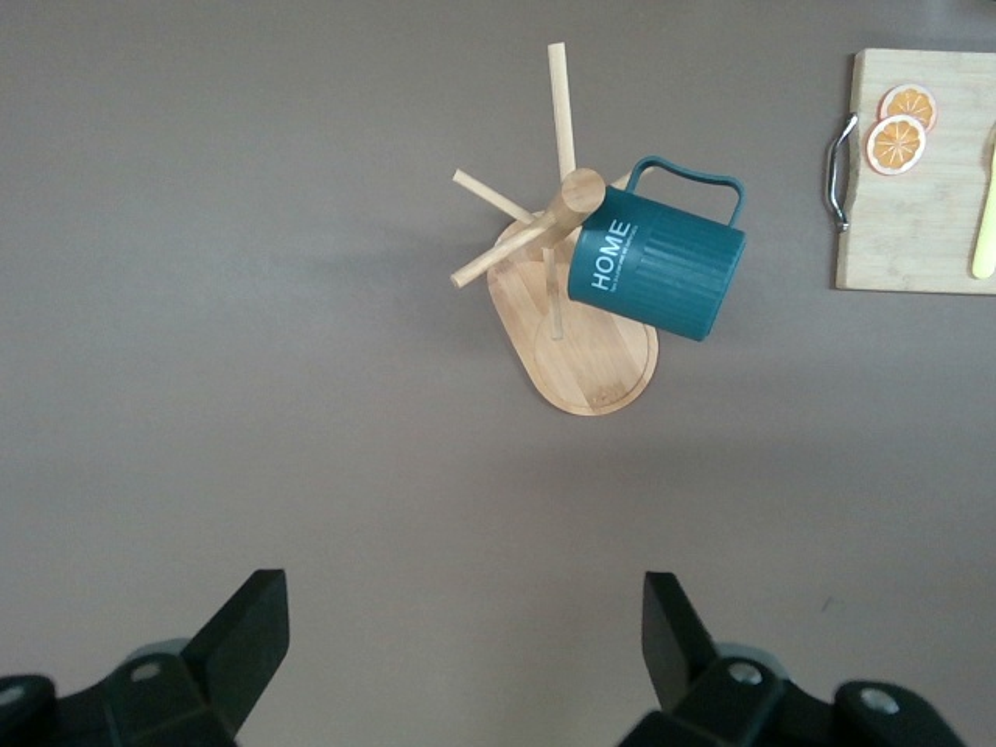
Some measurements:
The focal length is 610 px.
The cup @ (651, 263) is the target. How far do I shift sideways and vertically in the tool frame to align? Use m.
0.101 metres right / 0.115 metres up
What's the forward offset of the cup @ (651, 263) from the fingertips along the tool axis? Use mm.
218 millimetres
